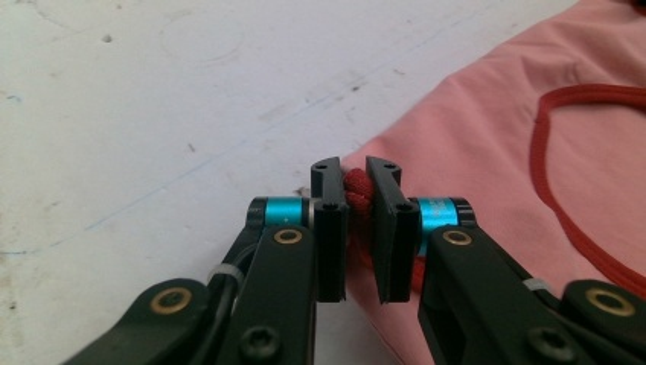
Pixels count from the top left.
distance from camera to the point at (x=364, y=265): 10 cm.
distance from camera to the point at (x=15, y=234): 13 cm.
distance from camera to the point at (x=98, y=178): 15 cm.
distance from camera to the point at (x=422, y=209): 8 cm.
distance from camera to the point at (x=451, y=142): 16 cm.
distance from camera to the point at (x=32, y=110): 16 cm.
